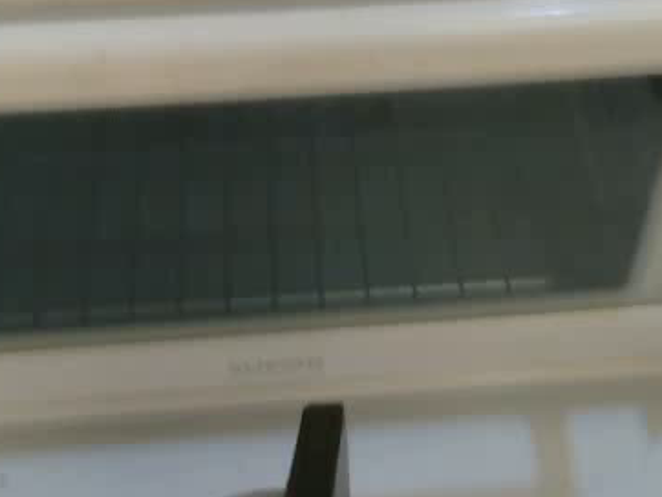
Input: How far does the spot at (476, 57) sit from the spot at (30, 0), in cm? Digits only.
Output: 13.5
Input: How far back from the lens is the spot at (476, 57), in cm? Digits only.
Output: 32.7
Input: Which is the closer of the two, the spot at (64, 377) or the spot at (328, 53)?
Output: spot at (328, 53)
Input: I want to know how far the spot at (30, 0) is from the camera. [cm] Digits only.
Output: 33.8
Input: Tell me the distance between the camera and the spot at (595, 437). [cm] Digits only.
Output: 52.8
